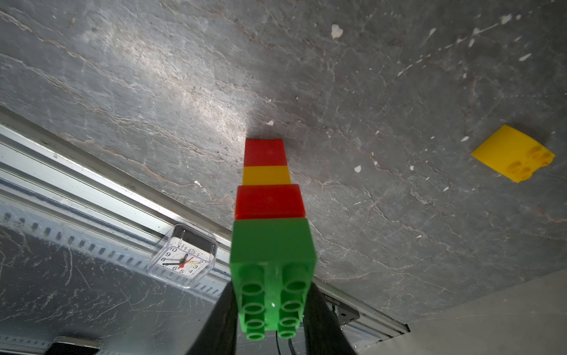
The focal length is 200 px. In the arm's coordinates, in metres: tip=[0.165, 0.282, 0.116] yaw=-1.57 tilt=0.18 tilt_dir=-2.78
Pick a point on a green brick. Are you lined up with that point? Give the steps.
Green brick: at (272, 252)
Spot straight below the gripper: (267, 161)
Error right in the image ≈ -0.001 m
Error up in the image ≈ 0.033 m (measured parallel to the ground, though from here the point appears below the landing spot)
Image right, in the arm's axes = (cos(yaw), sin(yaw)) = (cos(-1.57), sin(-1.57)) = (0.001, -1.000)
Image up, in the arm's axes = (-sin(yaw), cos(yaw)) = (1.000, 0.001)
Move = error right * image right + error up * image up = -0.001 * (0.001, -1.000) + 0.033 * (1.000, 0.001) = (0.033, 0.001) m
New position = tip + move = (0.165, 0.282) + (0.033, 0.001) = (0.198, 0.283) m
Distance to move = sqrt(0.033^2 + 0.001^2) = 0.033 m
Lined up (within 0.02 m)? 0.033 >= 0.02, so no
